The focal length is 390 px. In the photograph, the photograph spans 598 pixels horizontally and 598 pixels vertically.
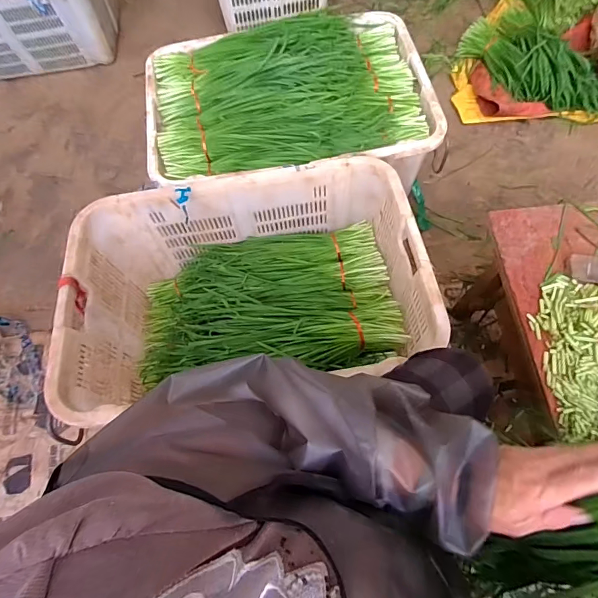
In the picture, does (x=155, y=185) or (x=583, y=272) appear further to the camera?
(x=155, y=185)

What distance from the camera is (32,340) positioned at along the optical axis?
1.111 meters

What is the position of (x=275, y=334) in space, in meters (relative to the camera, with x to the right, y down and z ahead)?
(-0.048, 0.073, 0.811)

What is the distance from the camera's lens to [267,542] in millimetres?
252

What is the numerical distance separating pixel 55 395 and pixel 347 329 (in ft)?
1.783

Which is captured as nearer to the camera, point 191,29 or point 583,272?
point 583,272

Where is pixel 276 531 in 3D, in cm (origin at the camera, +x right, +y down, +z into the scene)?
(-1.6, 16.0, 27.1)

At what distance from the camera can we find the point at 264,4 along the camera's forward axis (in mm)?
1489

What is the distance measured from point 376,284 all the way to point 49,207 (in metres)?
1.122

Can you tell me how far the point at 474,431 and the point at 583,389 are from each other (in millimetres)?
344

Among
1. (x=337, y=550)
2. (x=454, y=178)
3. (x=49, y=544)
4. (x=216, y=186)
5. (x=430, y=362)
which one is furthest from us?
(x=454, y=178)

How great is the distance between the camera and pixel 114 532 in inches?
7.40

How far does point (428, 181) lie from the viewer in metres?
1.313

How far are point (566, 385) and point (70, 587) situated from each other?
2.236ft

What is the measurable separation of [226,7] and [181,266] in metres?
1.106

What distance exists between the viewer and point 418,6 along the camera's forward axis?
168.1 cm

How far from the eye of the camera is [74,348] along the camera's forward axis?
28.84 inches

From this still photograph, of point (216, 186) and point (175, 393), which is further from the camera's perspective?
point (216, 186)

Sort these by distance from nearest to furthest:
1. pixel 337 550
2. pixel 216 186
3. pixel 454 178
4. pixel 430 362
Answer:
pixel 337 550 < pixel 430 362 < pixel 216 186 < pixel 454 178

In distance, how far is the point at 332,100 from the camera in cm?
89.8

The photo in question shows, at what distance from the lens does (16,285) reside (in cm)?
127.3

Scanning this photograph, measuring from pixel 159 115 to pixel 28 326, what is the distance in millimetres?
694

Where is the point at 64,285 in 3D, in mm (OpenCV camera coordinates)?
(-448, -26, 748)
